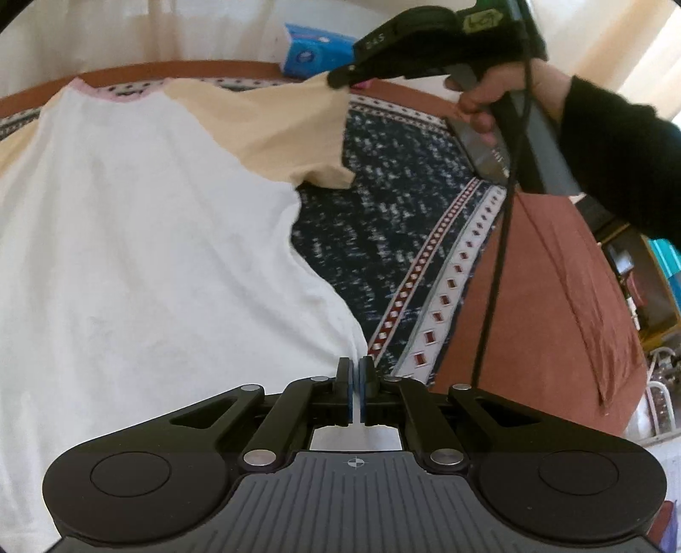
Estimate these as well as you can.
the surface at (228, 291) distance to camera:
19cm
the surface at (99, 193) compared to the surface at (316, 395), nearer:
The surface at (316, 395)
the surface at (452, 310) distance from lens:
25cm
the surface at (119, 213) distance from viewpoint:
18cm
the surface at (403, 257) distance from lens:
26cm
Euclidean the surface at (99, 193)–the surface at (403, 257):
25cm
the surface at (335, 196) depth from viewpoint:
26cm
